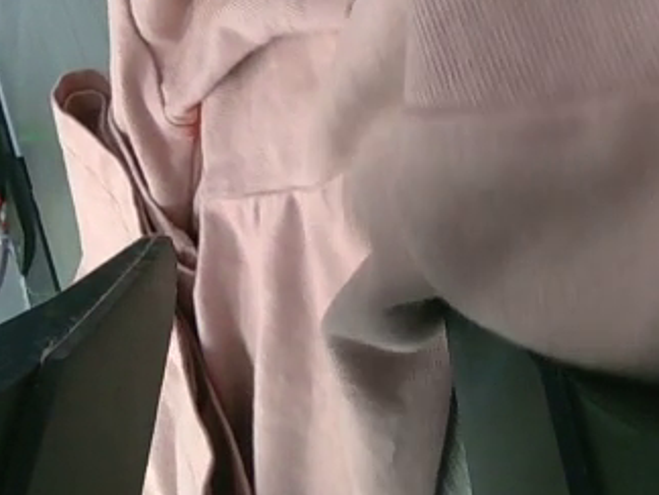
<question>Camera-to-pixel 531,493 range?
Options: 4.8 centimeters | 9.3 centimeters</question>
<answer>9.3 centimeters</answer>
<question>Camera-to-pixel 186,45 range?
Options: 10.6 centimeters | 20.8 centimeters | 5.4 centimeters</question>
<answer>20.8 centimeters</answer>
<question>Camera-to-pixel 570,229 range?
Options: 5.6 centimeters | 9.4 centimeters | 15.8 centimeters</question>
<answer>9.4 centimeters</answer>
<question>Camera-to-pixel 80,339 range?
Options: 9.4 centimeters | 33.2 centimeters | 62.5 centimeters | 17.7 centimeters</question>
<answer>9.4 centimeters</answer>
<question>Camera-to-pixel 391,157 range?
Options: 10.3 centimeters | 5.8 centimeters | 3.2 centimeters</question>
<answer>10.3 centimeters</answer>
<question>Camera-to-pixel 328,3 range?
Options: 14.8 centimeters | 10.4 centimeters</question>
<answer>14.8 centimeters</answer>
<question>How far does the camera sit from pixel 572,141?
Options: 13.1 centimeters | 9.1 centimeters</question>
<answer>9.1 centimeters</answer>
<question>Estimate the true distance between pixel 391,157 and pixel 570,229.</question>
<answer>2.4 centimeters</answer>
